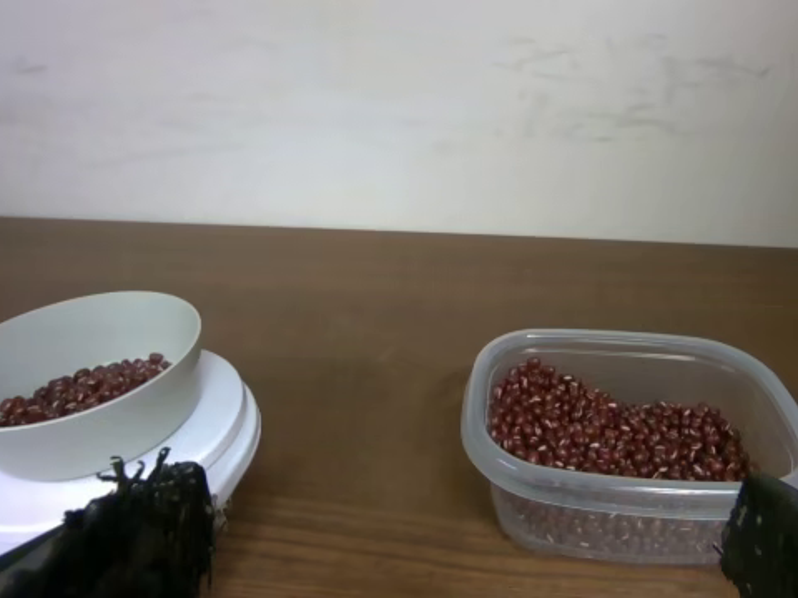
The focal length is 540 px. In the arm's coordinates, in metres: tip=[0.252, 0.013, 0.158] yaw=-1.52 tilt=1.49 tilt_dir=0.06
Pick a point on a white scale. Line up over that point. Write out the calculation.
White scale: at (7, 509)
Spot straight below the gripper: below the picture
Gap right in the picture ≈ -0.222 m
Gap up in the picture ≈ 0.102 m
Picture right, in the arm's axes = (cos(yaw), sin(yaw)) = (cos(-1.52), sin(-1.52)) = (0.051, -0.999)
Picture up, in the arm's axes = (-sin(yaw), cos(yaw)) = (0.999, 0.051)
Move = gap right · picture right + gap up · picture up = -0.222 · (0.051, -0.999) + 0.102 · (0.999, 0.051) = (0.091, 0.227) m
Target = tip + move = (0.252, 0.013) + (0.091, 0.227) = (0.343, 0.240) m
Length of the move = √(0.091² + 0.227²) = 0.245 m
Lined up to begin with (within 0.02 m)? 0.245 ≥ 0.02, so no
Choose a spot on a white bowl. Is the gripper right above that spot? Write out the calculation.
White bowl: at (100, 329)
Spot straight below the gripper: below the picture
Gap right in the picture ≈ -0.233 m
Gap up in the picture ≈ 0.207 m
Picture right, in the arm's axes = (cos(yaw), sin(yaw)) = (cos(-1.52), sin(-1.52)) = (0.051, -0.999)
Picture up, in the arm's axes = (-sin(yaw), cos(yaw)) = (0.999, 0.051)
Move = gap right · picture right + gap up · picture up = -0.233 · (0.051, -0.999) + 0.207 · (0.999, 0.051) = (0.195, 0.243) m
Target = tip + move = (0.252, 0.013) + (0.195, 0.243) = (0.447, 0.256) m
Length of the move = √(0.195² + 0.243²) = 0.312 m
Lined up (within 0.02 m)? 0.312 ≥ 0.02, so no
